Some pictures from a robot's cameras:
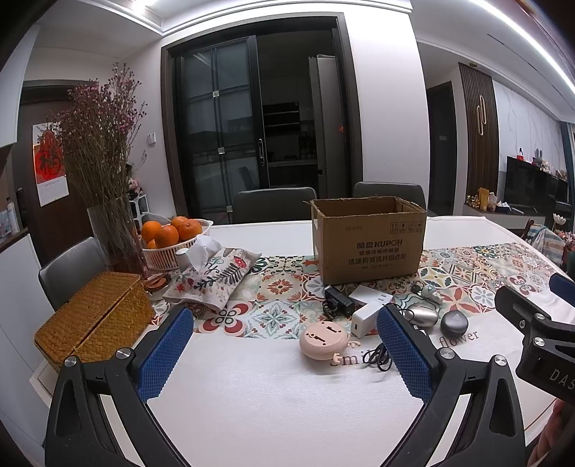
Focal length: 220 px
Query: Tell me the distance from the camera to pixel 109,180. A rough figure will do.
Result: 37 centimetres
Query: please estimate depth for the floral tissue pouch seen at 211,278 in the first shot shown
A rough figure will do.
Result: 41 centimetres
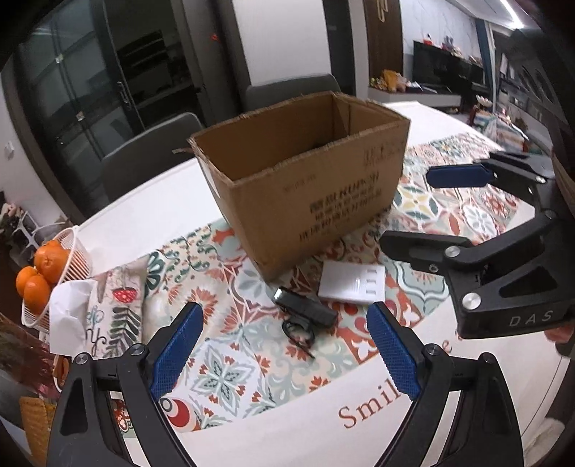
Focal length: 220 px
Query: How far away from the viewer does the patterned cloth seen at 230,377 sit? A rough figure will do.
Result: 20 centimetres
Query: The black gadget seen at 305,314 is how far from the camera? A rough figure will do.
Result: 21 centimetres
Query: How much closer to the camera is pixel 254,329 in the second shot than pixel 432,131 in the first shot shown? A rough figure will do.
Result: 260 centimetres
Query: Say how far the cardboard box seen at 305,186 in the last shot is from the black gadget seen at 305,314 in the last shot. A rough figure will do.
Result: 12 centimetres
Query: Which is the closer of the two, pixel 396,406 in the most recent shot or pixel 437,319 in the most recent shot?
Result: pixel 396,406 in the most recent shot
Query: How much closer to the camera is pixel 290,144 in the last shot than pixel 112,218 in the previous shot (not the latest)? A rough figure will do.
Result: 7 centimetres
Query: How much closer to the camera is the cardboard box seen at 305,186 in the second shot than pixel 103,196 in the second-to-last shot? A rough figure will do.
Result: 18 centimetres
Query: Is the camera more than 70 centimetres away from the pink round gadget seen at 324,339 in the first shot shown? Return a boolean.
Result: false
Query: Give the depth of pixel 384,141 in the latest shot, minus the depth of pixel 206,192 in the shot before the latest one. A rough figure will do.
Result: -162 centimetres
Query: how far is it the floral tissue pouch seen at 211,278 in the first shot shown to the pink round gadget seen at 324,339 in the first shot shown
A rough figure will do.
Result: 25 centimetres
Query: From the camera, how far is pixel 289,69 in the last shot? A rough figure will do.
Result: 116 centimetres
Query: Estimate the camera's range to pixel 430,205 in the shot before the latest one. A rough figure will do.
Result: 327 centimetres
